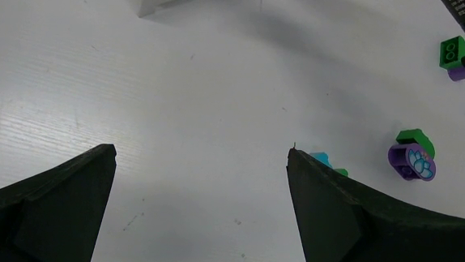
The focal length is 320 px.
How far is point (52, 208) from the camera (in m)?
0.093
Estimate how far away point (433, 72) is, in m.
0.542
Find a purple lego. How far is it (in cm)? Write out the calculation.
Position in the image: (409, 159)
Edges: (390, 162), (434, 162)
Size in pixels = 434 - 390 = 44 px
Physical size ≈ 6.1 cm
Distance = focal length × physical size / size in pixels = 320 × 6.1 / 44 = 44.4 cm
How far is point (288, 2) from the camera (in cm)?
46.6
